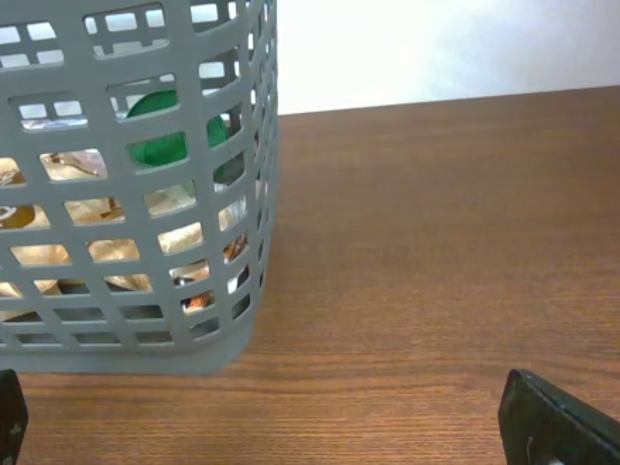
Depth ordering question: point <548, 421> in front of point <348, 7> relative to the camera? Answer yes or no.
yes
Report the depth value at point <595, 427>.
about 72 mm
What's the 3D distance point <548, 421> to point <595, 427>?
about 8 mm
I'd like to know which is nearer the camera: point <559, 93> or point <17, 413>.
point <17, 413>
quick q: point <88, 376> farther from cam than point <7, 419>? Answer yes or no.
yes
